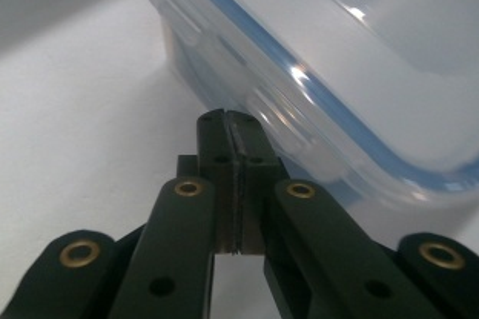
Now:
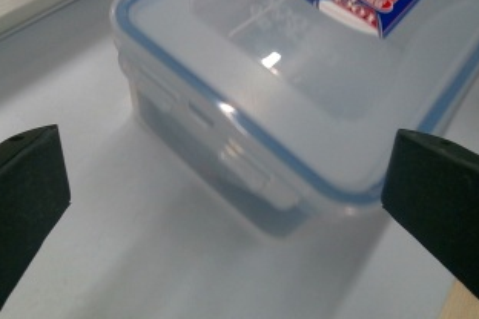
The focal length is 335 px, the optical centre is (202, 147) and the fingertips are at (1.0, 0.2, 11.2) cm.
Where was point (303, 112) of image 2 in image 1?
[378, 62]
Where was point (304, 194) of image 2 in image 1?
[356, 164]
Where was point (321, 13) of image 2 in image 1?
out of view
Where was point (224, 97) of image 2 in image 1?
[268, 30]
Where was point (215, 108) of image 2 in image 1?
[252, 42]
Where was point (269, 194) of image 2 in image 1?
[308, 159]
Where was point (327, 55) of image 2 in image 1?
out of view
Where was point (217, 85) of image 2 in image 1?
[261, 15]
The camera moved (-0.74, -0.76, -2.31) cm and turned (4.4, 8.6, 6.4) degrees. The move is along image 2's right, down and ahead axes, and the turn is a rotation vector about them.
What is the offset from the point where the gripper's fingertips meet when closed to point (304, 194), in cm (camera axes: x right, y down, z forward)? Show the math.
In image 1: (356, 164)
Lens distortion: small
Corrected for the turn = (356, 164) rotated by (-4.4, -8.6, -6.4) degrees = (302, 175)
Parallax in y = 175 - 194 = -19 px
Pixels from centre = 175 - 147 = 28 px
Depth = (focal length * move down - pixels from centre * move ahead) / parallax = (335 * (-0.76) - 28 * (-2.31)) / (-19) = (-254.6 - (-64.68)) / (-19) = -189.92 / (-19) = 10.0 cm
Right of the camera = (x - centre x) * depth / focal length = (304 - 202) * 10.0 / 335 = 3.0 cm
Down from the camera = (y - centre y) * depth / focal length = (194 - 147) * 10.0 / 335 = 1.4 cm
From the fingertips = (right, down, depth) - fingertips = (3.0, 1.4, 10.0) - (1.0, 0.2, 11.2) = (2.0, 1.2, -1.2) cm
Would closing now pinch that exact spot? maybe
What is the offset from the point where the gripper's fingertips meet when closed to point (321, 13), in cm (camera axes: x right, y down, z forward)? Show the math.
In image 1: out of view, so can't triangulate
Depth by eye: about 13.4 cm
Right of the camera = (x - centre x) * depth / focal length = (321 - 202) * 13.4 / 335 = 4.8 cm
Down from the camera = (y - centre y) * depth / focal length = (13 - 147) * 13.4 / 335 = -5.4 cm
From the fingertips = (right, down, depth) - fingertips = (4.8, -5.4, 13.4) - (1.0, 0.2, 11.2) = (3.8, -5.6, 2.2) cm
Would closing now pinch that exact spot? no
